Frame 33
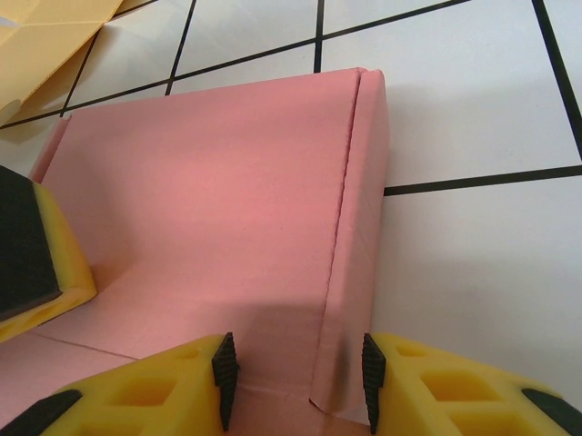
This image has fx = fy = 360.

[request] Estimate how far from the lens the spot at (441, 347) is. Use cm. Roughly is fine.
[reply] 11 cm
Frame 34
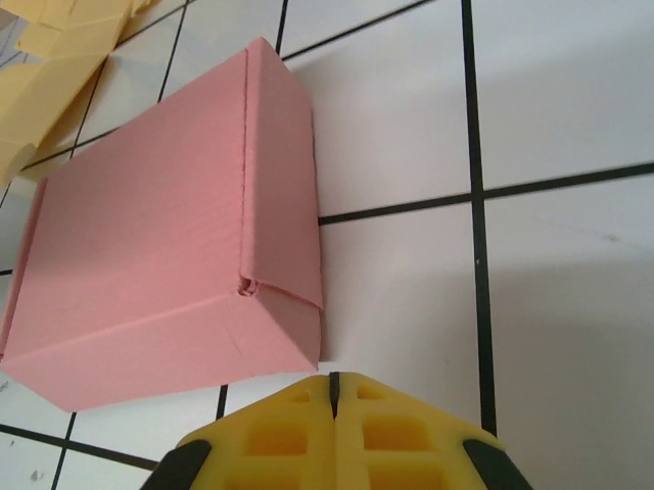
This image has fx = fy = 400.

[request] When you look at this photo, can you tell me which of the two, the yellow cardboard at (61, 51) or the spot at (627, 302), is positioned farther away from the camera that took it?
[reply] the yellow cardboard at (61, 51)
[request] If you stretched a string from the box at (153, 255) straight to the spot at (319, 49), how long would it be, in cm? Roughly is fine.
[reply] 13 cm
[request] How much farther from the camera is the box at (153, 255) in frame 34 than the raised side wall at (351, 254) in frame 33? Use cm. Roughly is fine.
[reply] 4 cm
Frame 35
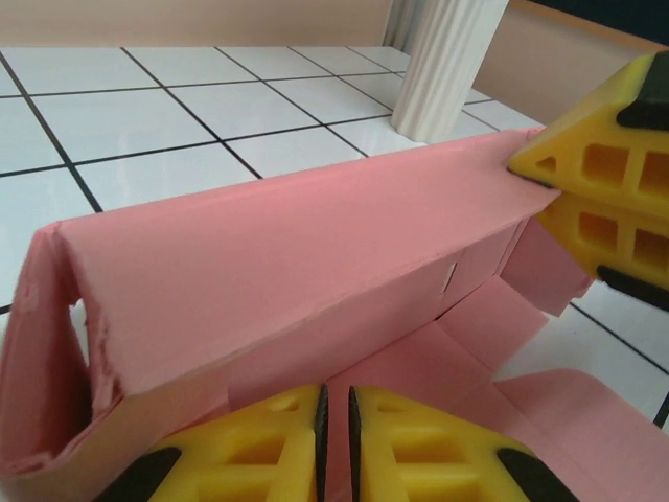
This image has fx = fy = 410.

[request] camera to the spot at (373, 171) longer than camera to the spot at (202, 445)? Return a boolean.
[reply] true
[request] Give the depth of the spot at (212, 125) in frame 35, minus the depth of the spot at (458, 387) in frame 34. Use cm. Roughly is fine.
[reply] 20 cm
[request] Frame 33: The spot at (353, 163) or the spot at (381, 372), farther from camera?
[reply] the spot at (353, 163)
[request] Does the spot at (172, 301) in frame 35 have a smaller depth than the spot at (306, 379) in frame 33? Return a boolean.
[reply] true
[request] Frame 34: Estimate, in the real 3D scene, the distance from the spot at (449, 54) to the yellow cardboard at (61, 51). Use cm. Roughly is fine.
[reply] 42 cm
